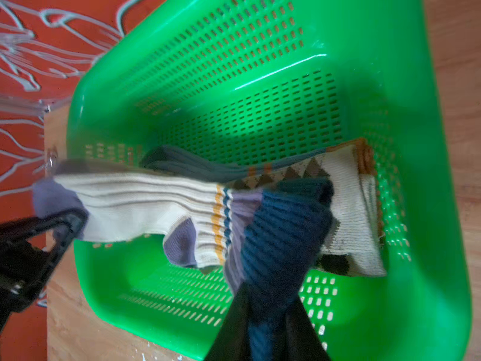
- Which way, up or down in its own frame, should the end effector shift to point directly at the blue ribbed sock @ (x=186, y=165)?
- down
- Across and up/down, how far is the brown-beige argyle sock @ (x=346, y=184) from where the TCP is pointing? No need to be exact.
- right: 59 millimetres and up: 15 millimetres
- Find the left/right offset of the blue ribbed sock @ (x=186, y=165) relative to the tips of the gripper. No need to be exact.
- left: 109 millimetres
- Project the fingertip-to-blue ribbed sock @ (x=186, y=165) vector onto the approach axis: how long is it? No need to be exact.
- 185 millimetres
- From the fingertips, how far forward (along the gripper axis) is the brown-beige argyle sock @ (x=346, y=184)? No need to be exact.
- 71 millimetres
